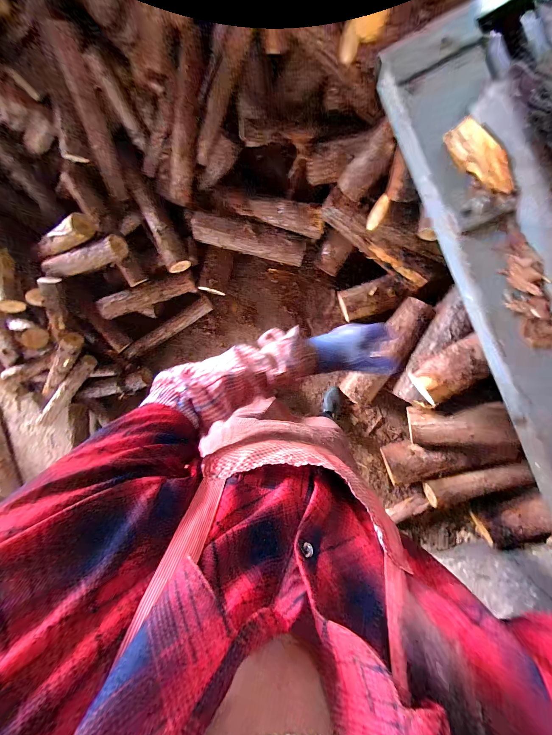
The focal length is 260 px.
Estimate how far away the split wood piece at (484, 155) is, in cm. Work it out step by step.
Opposite edges: (454, 127), (514, 194)
True size ≈ 13.5 cm
Size in the image = √((514 - 454)² + (194 - 127)²) = 90 px
Distance from the camera = focal length · true size / size in the image = 260 · 13.5 / 90 = 39.0 cm
